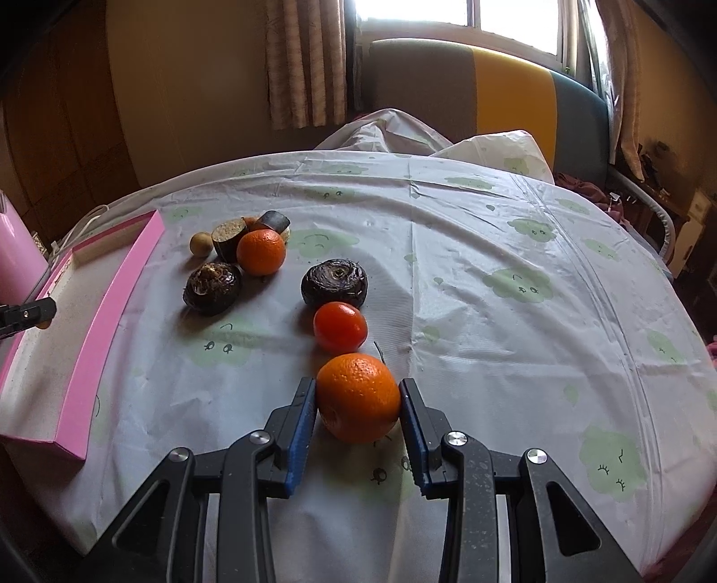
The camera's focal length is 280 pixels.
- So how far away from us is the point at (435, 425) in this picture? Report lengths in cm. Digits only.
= 8.8
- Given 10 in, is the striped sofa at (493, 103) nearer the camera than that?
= no
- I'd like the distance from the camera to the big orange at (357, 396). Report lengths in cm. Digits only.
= 10.4
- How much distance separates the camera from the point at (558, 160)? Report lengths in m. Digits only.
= 0.797
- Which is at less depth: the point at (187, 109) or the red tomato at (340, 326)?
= red tomato at (340, 326)
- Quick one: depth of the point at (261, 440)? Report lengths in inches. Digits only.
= 3.0
